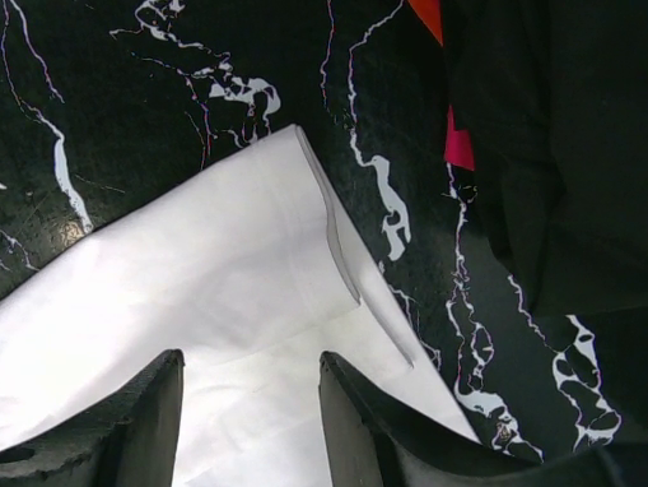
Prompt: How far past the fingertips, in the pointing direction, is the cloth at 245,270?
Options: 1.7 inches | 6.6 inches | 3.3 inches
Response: 3.3 inches

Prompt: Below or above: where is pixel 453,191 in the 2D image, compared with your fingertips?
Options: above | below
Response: above

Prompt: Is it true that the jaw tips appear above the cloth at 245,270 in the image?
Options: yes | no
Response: no

